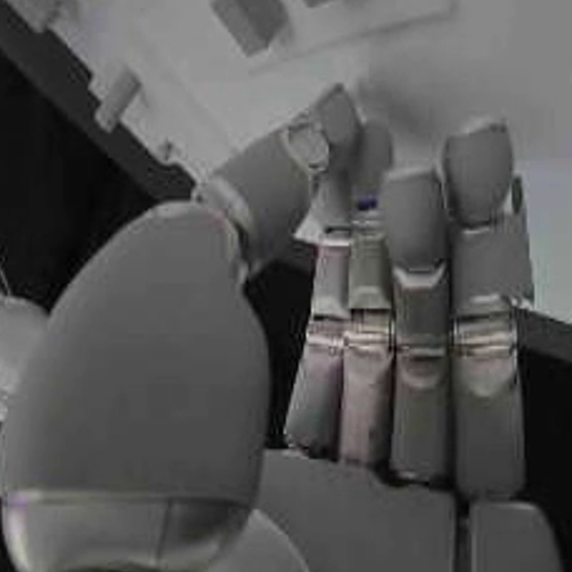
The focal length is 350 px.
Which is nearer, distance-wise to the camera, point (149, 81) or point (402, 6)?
point (402, 6)

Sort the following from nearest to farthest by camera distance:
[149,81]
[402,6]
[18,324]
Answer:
[402,6] < [149,81] < [18,324]

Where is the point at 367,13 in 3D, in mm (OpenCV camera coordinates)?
(25, -66, 89)

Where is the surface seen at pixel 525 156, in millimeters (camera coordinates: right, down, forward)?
(88, -36, 103)

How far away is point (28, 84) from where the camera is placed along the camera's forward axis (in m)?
0.458

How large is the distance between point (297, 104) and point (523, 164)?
0.104 m

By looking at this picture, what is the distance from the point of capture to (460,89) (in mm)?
99

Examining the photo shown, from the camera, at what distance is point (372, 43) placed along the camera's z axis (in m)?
0.104

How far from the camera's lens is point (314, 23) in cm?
10.3

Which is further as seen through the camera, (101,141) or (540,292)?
(101,141)

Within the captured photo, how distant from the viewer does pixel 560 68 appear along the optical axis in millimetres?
71

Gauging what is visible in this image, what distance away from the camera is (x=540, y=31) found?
6.7cm

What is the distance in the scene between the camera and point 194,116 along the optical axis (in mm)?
218

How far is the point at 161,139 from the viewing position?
28.6cm

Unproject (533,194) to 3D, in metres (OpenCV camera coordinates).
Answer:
(0.099, -0.028, 0.113)

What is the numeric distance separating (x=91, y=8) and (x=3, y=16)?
0.427 metres

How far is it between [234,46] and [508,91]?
4.60 inches

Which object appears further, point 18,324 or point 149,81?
point 18,324

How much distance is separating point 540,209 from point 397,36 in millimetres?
81

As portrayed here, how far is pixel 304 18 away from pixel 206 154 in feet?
0.603

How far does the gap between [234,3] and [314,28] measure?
0.096ft

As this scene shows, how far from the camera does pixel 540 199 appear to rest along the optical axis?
4.41 inches

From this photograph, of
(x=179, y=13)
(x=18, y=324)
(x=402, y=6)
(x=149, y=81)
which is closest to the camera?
(x=402, y=6)
